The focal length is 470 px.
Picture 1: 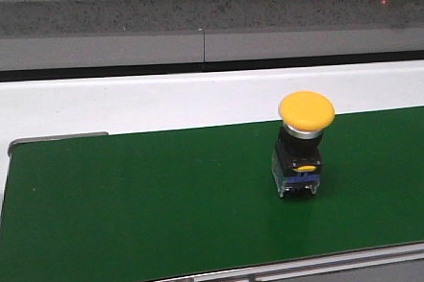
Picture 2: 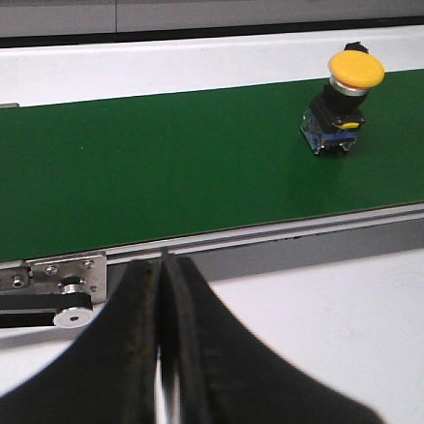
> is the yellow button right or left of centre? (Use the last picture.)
right
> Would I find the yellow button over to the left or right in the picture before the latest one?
right
